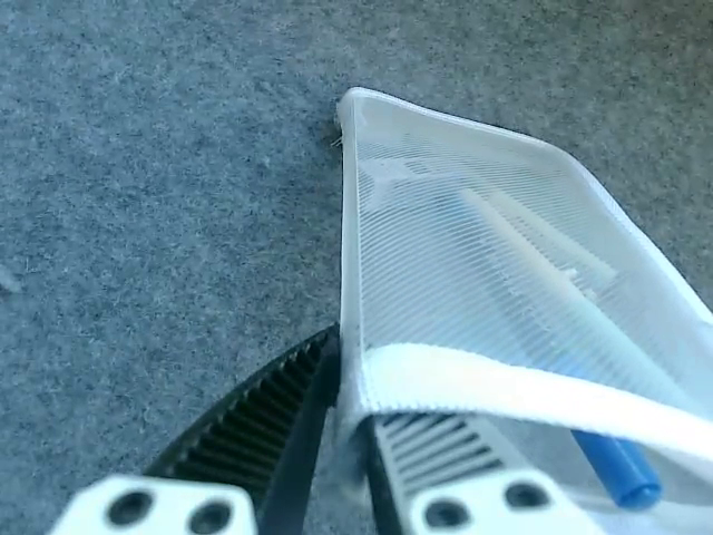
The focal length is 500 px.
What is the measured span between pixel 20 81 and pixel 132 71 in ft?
0.181

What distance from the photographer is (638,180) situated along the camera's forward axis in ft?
0.990

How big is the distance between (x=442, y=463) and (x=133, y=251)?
0.669 feet

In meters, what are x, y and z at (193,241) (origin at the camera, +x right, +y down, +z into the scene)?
(-0.081, -0.013, 0.251)

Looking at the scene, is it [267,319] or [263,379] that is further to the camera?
[267,319]

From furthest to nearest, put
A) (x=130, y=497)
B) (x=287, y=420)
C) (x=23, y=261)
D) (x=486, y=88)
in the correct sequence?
(x=486, y=88)
(x=23, y=261)
(x=287, y=420)
(x=130, y=497)

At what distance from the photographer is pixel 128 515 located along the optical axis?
2.90 inches

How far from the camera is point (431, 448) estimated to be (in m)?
0.093

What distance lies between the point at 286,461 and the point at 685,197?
0.309m

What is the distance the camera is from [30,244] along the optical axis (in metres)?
0.238

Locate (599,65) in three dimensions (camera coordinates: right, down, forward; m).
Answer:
(0.154, -0.127, 0.319)

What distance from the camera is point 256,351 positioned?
9.46 inches

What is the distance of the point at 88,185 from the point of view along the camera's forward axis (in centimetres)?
25.0

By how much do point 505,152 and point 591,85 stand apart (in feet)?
0.305

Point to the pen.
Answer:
[616, 467]

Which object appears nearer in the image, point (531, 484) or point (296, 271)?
point (531, 484)

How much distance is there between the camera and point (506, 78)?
30.5 centimetres

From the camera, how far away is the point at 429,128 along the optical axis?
0.870 ft
